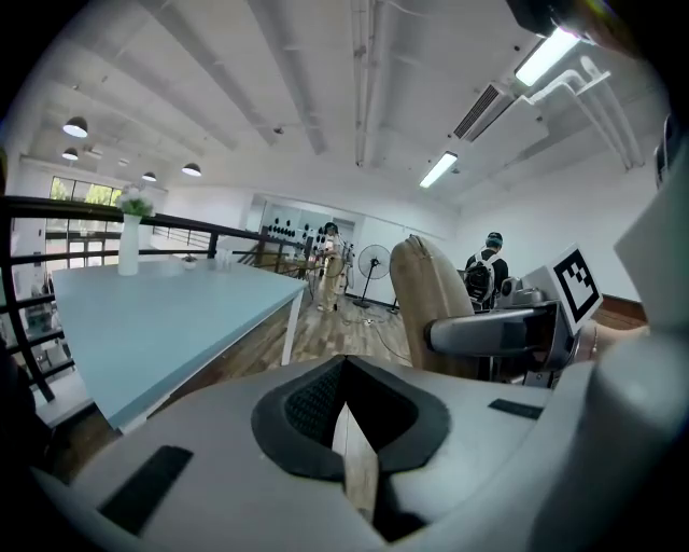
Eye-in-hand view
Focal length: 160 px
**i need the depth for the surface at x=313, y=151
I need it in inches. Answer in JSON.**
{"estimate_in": 140.1}

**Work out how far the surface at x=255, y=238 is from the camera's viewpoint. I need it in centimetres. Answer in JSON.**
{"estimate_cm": 175.1}

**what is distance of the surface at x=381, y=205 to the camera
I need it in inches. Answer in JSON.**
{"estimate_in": 149.9}

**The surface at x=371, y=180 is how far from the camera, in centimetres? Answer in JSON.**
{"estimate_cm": 376.1}

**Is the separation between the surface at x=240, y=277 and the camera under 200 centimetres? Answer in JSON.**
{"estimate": true}

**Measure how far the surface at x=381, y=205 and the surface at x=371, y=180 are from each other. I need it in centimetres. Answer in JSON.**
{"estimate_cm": 70.4}

